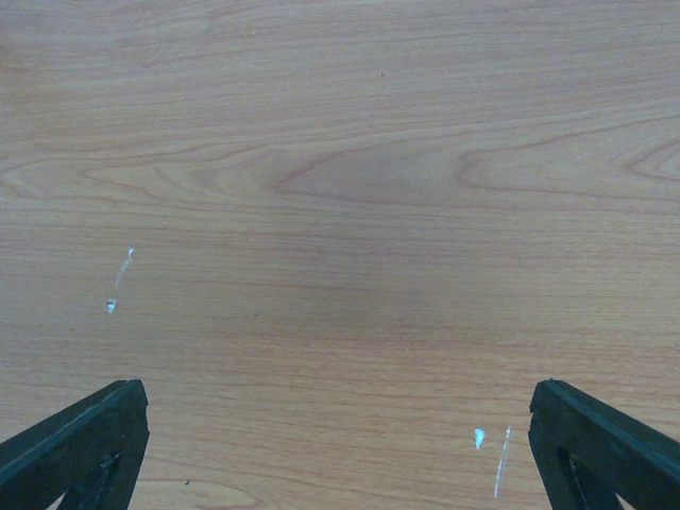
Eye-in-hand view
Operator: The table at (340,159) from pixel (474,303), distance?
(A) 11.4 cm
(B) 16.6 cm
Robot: A
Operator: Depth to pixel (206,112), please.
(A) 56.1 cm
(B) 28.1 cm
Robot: B
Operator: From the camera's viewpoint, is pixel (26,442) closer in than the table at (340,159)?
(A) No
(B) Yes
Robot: B
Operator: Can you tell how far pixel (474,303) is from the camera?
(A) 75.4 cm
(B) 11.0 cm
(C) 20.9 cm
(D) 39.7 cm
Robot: C
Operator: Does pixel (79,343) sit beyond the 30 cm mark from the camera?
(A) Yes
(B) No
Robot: B
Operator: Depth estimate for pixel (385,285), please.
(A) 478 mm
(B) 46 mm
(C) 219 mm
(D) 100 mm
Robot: C
